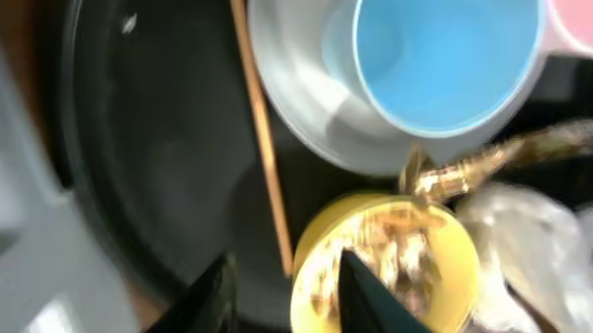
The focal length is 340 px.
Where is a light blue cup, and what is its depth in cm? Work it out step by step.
Pixel: (433, 30)
Opposite edges: (323, 48), (538, 48)
Size in pixels = 538 - 323 = 215 px
True size: about 10.6 cm
Depth = focal length * true size / size in pixels = 340 * 10.6 / 215 = 16.8 cm
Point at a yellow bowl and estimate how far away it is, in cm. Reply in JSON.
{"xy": [454, 292], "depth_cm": 22.4}
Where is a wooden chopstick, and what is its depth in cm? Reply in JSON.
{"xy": [239, 0], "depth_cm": 18.9}
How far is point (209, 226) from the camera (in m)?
0.22
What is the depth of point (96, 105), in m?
0.18
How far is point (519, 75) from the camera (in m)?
0.13
